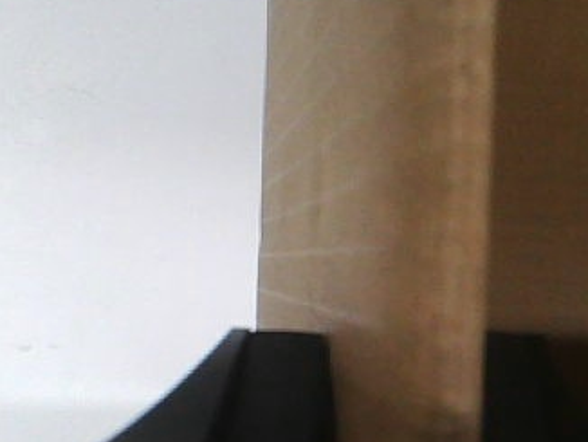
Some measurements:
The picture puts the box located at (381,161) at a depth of 92mm.
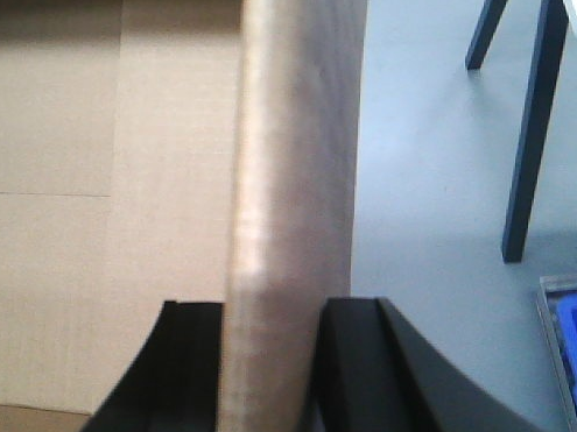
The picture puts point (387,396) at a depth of 86mm.
